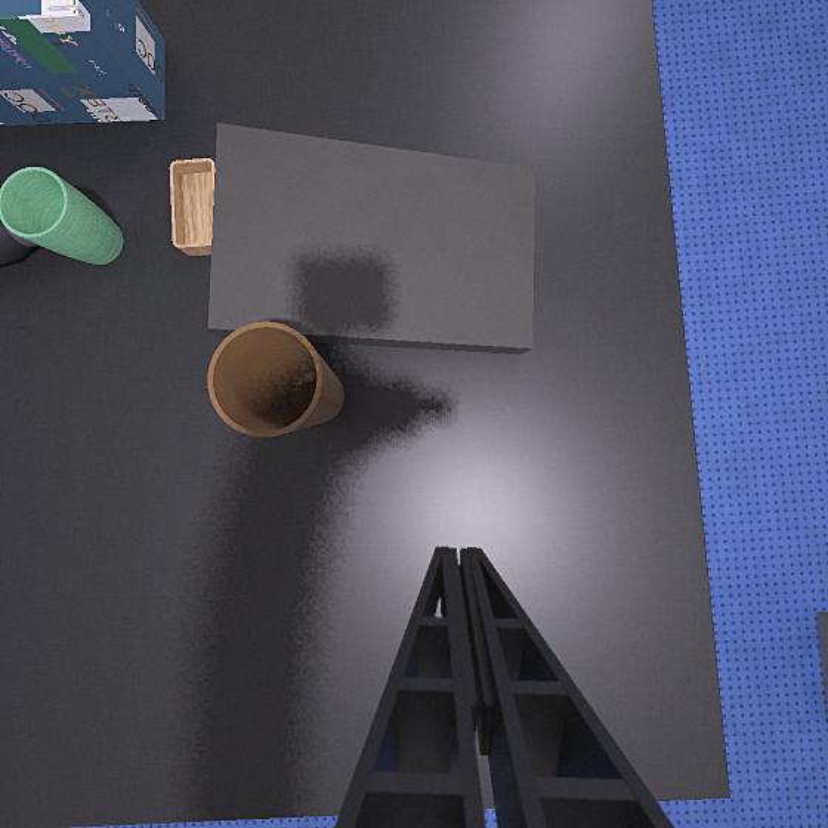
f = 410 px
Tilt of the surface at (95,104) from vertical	0°
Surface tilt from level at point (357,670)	0°
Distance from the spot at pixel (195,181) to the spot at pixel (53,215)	11 centimeters
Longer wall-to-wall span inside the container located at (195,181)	7 centimeters
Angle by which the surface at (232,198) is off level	12°
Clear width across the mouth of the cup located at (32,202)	5 centimeters
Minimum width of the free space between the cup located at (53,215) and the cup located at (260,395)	18 centimeters
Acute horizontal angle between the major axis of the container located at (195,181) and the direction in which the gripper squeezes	85°
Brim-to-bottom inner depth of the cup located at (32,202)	5 centimeters
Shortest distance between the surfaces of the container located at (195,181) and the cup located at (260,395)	12 centimeters
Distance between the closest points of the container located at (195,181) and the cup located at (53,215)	5 centimeters
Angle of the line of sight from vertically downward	3°
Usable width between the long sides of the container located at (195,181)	3 centimeters
